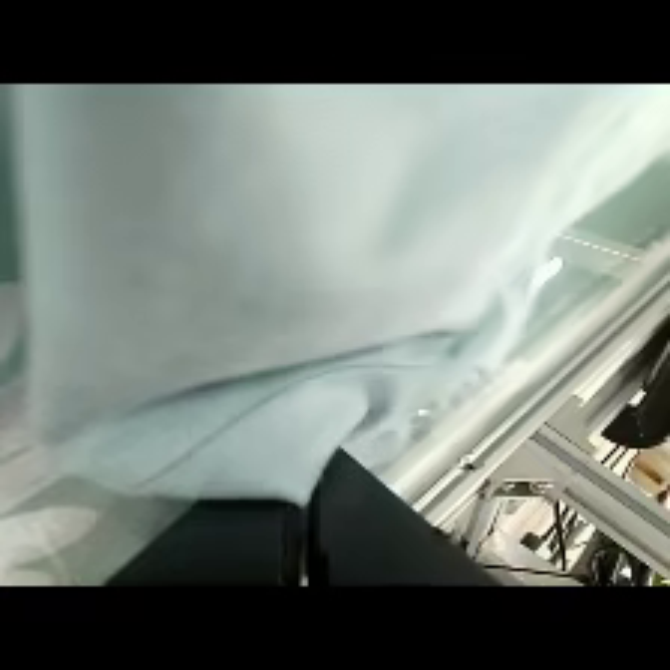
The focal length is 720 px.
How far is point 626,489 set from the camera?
440 mm

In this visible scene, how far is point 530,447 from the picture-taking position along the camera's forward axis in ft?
1.524

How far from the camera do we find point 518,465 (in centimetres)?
46.5
